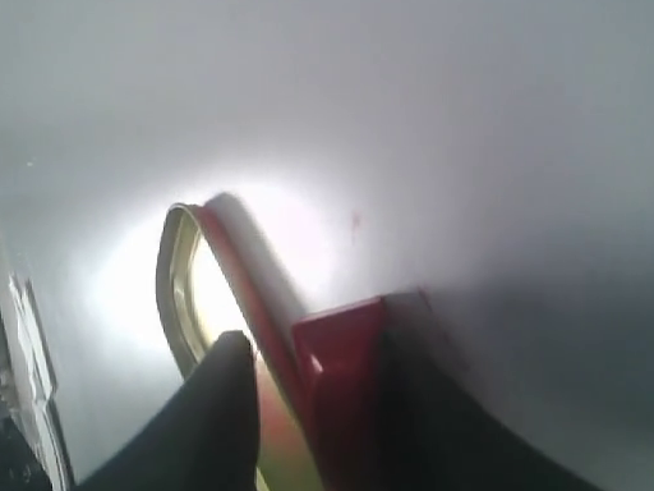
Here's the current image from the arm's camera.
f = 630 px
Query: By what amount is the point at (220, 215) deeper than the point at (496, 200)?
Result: About 75mm further away.
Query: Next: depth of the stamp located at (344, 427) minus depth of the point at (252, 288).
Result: Depth difference is -52mm.
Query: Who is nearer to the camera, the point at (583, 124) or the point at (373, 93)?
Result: The point at (583, 124).
